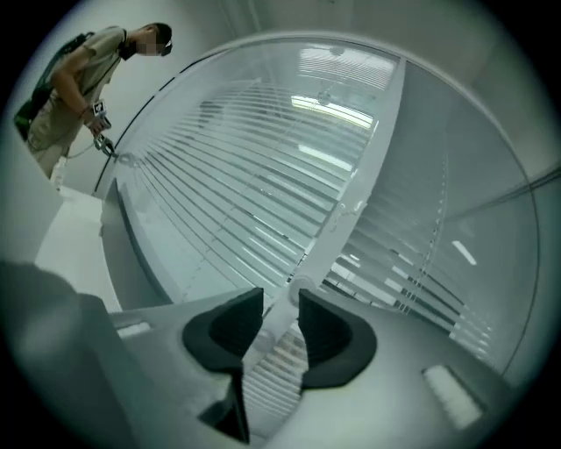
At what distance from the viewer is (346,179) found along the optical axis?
0.644ft

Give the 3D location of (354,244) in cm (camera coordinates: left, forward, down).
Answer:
(-10.4, 17.2, 3.0)

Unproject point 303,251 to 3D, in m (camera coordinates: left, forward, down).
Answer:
(-0.032, 0.184, 0.040)

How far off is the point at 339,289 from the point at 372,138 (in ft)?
0.89

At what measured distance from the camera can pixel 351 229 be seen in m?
0.17

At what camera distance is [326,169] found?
0.689 feet

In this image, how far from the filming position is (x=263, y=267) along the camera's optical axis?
0.19 meters

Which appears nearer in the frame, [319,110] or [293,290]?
[293,290]

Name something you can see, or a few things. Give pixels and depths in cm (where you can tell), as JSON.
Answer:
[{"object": "small round white knob", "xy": [302, 283], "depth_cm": 16.8}, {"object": "white upright window post", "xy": [368, 176]}]

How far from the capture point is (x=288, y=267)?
0.18 metres

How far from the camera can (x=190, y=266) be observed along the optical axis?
216 mm

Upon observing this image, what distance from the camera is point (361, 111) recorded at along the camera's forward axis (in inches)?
8.84

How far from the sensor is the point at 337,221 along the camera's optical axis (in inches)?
6.92

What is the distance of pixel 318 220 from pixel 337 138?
177 millimetres

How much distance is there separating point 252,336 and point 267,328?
109 millimetres

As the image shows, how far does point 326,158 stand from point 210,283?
0.30m

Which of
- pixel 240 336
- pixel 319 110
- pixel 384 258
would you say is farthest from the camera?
pixel 319 110

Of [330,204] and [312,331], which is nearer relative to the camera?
[312,331]
